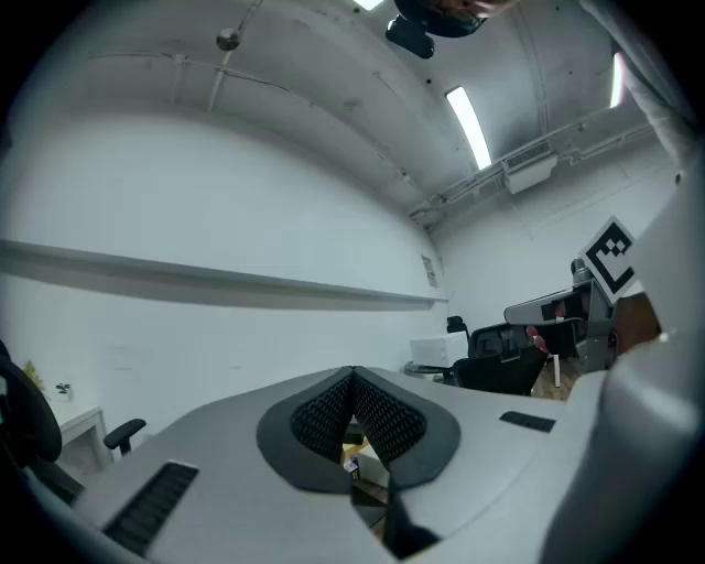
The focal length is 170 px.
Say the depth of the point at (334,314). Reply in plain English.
The camera sees the point at (334,314) at a depth of 1.33m.
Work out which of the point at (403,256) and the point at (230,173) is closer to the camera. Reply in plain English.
Of the point at (403,256) and the point at (230,173), the one in front from the camera's view is the point at (230,173).
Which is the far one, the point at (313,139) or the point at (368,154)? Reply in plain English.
Between the point at (313,139) and the point at (368,154), the greater distance from the camera belongs to the point at (368,154).
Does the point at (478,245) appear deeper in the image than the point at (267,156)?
yes
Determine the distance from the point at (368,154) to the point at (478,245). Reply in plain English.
The straight-line distance between the point at (368,154) and the point at (478,245) is 2.70m.
